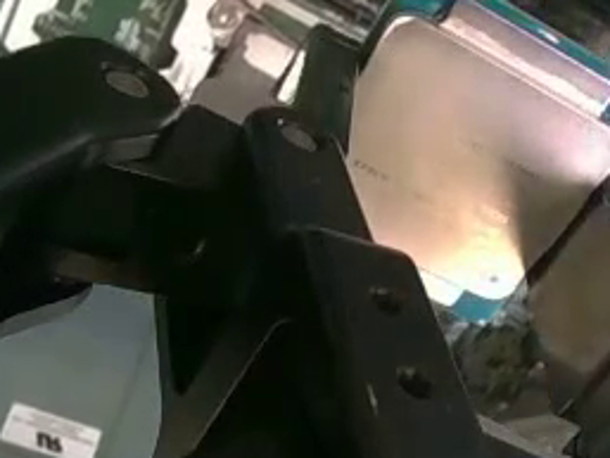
Question: How much distance separates the camera from the cpu at 471,155?
Answer: 13.6 centimeters

Question: From this vantage point, how far off is the point at 39,110?
Answer: 9.6 centimeters

Question: So how far away from us is the point at 22,167 in this picture?
Answer: 8.9 centimeters

Question: Which has the lower depth value, the point at 561,153 or the point at 15,307?
Answer: The point at 15,307

